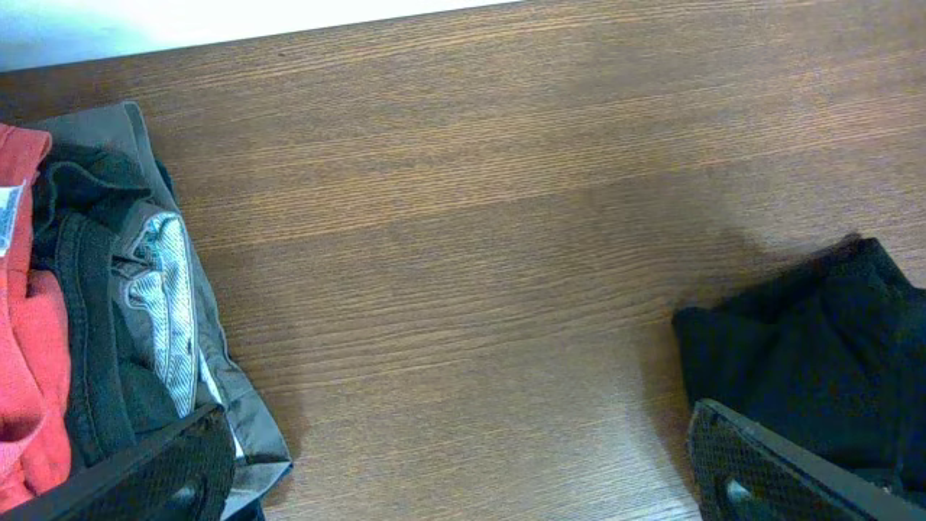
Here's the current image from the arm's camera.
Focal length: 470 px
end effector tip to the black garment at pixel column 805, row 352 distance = 12.4 in
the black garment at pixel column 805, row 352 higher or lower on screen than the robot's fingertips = higher
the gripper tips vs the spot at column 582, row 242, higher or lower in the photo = lower
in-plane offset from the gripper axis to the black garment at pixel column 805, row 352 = 9.0 in to the right, 4.7 in down
